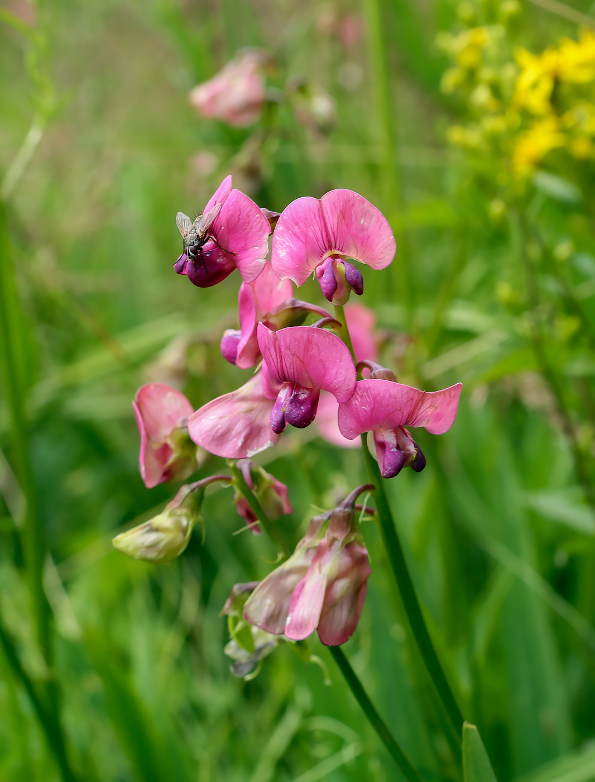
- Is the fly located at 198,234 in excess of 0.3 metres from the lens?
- No.
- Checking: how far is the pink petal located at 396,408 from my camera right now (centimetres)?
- Roughly 14.1 centimetres.
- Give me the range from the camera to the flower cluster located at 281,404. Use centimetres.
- Roughly 14.5 centimetres.
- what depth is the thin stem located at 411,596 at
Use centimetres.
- Roughly 14.6 centimetres.
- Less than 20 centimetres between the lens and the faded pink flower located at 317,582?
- Yes.
